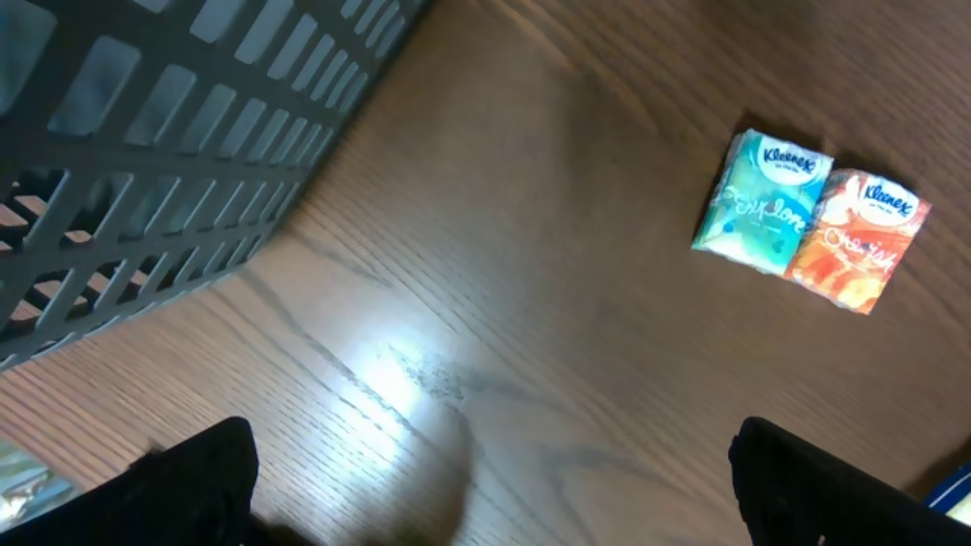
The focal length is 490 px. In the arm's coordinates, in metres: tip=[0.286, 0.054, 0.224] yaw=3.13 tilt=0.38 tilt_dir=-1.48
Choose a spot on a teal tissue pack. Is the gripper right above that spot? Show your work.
Teal tissue pack: pixel (756, 222)
Going straight down, the gripper lands at: (501, 297)
Gap right in the image ≈ 0.147 m
Gap up in the image ≈ 0.052 m
Image right, in the arm's axes = (cos(yaw), sin(yaw)) = (cos(3.13), sin(3.13)) = (-1.000, 0.012)
Image up, in the arm's axes = (-sin(yaw), cos(yaw)) = (-0.012, -1.000)
Move = gap right × image right + gap up × image up = 0.147 × (-1.000, 0.012) + 0.052 × (-0.012, -1.000) = (-0.148, -0.050) m
Target = tip + move = (0.286, 0.054) + (-0.148, -0.050) = (0.138, 0.004) m
Distance to move = √((-0.148)² + (-0.050)²) = 0.156 m
Lined up (within 0.02 m)? 0.156 ≥ 0.02, so no
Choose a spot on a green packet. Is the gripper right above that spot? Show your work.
Green packet: pixel (35, 490)
Going straight down, the gripper lands at: (501, 297)
Gap right in the image ≈ -0.343 m
Gap up in the image ≈ -0.153 m
Image right, in the arm's axes = (cos(yaw), sin(yaw)) = (cos(3.13), sin(3.13)) = (-1.000, 0.012)
Image up, in the arm's axes = (-sin(yaw), cos(yaw)) = (-0.012, -1.000)
Move = gap right × image right + gap up × image up = -0.343 × (-1.000, 0.012) + (-0.153) × (-0.012, -1.000) = (0.345, 0.149) m
Target = tip + move = (0.286, 0.054) + (0.345, 0.149) = (0.631, 0.203) m
Distance to move = √(0.345² + 0.149²) = 0.376 m
Lined up (within 0.02 m)? 0.376 ≥ 0.02, so no
